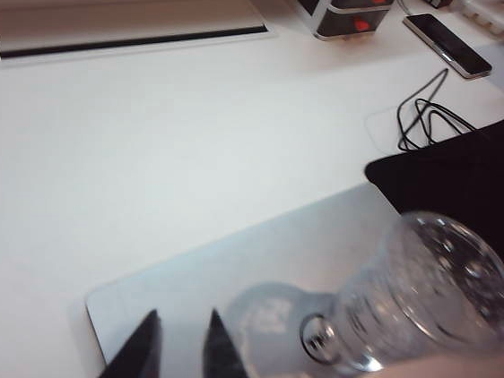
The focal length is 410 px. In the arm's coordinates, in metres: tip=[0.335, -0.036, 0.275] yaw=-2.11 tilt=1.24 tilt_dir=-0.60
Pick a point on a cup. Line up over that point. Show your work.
Cup: at (420, 297)
Spot straight below the gripper: below the picture
Offset right in the picture ≈ 0.145 m
Offset up in the picture ≈ 0.068 m
Picture right, in the arm's axes = (cos(yaw), sin(yaw)) = (cos(-2.11), sin(-2.11)) = (-0.513, -0.858)
Picture up, in the arm's axes = (-sin(yaw), cos(yaw)) = (0.858, -0.513)
Move = offset right * picture right + offset up * picture up = 0.145 * (-0.513, -0.858) + 0.068 * (0.858, -0.513) = (-0.016, -0.159) m
Target = tip + move = (0.335, -0.036) + (-0.016, -0.159) = (0.319, -0.195) m
Distance to move = sqrt((-0.016)^2 + (-0.159)^2) = 0.160 m
Already lined up (within 0.02 m)? 0.160 >= 0.02, so no
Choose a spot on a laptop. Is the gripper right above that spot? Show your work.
Laptop: at (289, 253)
Spot straight below the gripper: below the picture
Offset right in the picture ≈ 0.111 m
Offset up in the picture ≈ 0.156 m
Picture right, in the arm's axes = (cos(yaw), sin(yaw)) = (cos(-2.11), sin(-2.11)) = (-0.513, -0.858)
Picture up, in the arm's axes = (-sin(yaw), cos(yaw)) = (0.858, -0.513)
Move = offset right * picture right + offset up * picture up = 0.111 * (-0.513, -0.858) + 0.156 * (0.858, -0.513) = (0.077, -0.175) m
Target = tip + move = (0.335, -0.036) + (0.077, -0.175) = (0.412, -0.211) m
Distance to move = sqrt(0.077^2 + (-0.175)^2) = 0.191 m
Lined up (within 0.02 m)? 0.191 >= 0.02, so no
